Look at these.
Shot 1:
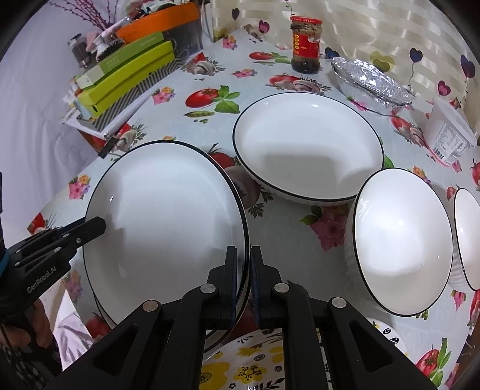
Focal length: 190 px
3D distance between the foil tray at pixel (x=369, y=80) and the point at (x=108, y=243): 539 mm
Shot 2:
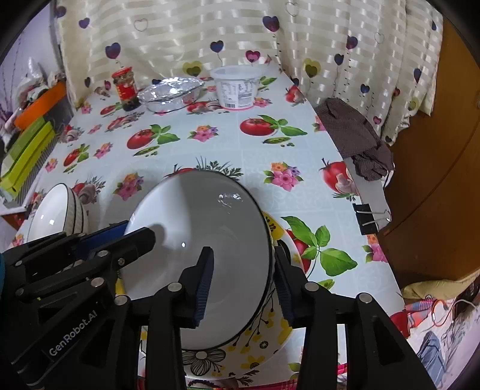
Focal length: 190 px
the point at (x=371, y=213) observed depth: 223 mm
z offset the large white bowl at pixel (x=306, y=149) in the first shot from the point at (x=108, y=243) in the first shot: 63 mm
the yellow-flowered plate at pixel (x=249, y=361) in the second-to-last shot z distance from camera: 101 mm
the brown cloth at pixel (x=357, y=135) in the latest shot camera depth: 508 mm
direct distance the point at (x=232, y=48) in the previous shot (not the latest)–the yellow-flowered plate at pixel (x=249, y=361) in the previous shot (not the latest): 614 mm
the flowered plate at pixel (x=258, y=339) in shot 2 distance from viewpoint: 126 mm
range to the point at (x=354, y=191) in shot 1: 173 mm
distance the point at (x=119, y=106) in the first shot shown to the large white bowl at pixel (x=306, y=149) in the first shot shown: 439 mm
